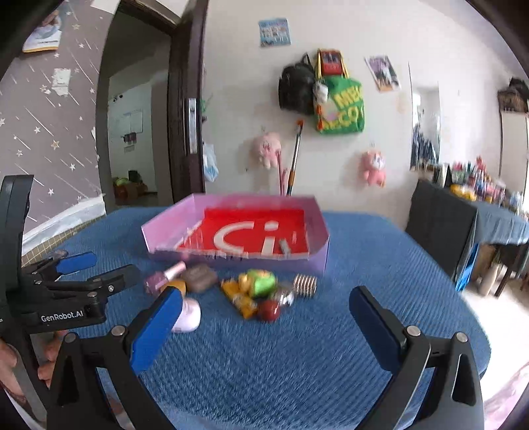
range to the green-yellow toy (cm) = 24
front-most of the red ball, the metal spring = red ball
estimated width of the metal spring (cm) = 3
